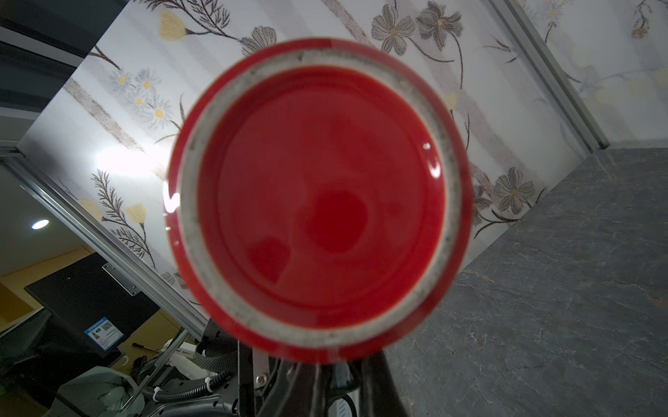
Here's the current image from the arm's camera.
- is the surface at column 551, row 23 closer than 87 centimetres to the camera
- Yes
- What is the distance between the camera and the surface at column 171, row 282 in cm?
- 61.5 centimetres
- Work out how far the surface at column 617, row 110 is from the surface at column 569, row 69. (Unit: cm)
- 12.5 centimetres
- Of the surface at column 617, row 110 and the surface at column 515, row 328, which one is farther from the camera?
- The surface at column 617, row 110
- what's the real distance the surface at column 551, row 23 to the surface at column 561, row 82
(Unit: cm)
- 12.4 centimetres
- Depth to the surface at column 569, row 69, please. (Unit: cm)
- 51.9 centimetres
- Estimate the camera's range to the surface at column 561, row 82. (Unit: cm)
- 53.8 centimetres
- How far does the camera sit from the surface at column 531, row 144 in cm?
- 58.9 centimetres
